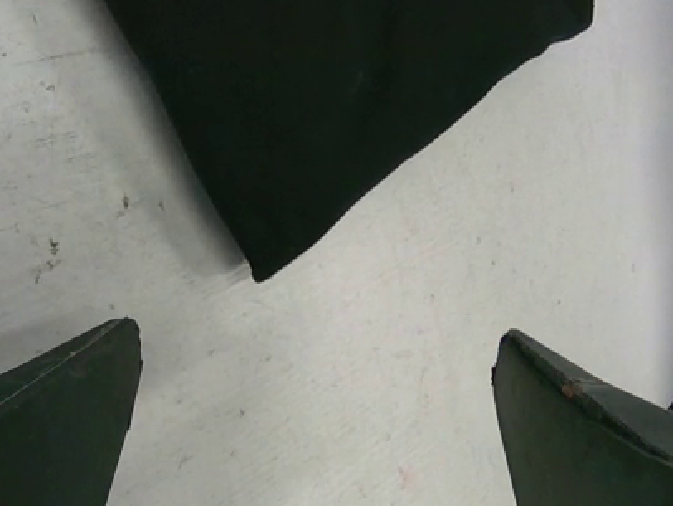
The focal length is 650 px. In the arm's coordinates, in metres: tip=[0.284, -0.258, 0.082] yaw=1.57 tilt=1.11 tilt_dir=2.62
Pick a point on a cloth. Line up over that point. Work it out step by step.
Cloth: pixel (315, 12)
Going straight down, the gripper lands at: (167, 320)
Offset right in the image ≈ 0.030 m
Offset up in the image ≈ 0.094 m
Image right, in the arm's axes = (cos(yaw), sin(yaw)) = (cos(1.57), sin(1.57)) = (0.001, 1.000)
Image up, in the arm's axes = (-sin(yaw), cos(yaw)) = (-1.000, 0.001)
Move = offset right × image right + offset up × image up = 0.030 × (0.001, 1.000) + 0.094 × (-1.000, 0.001) = (-0.094, 0.030) m
New position = tip + move = (0.284, -0.258) + (-0.094, 0.030) = (0.190, -0.228) m
Length of the move = √((-0.094)² + 0.030²) = 0.099 m
Lined up before the move (within 0.02 m)? 0.099 ≥ 0.02, so no
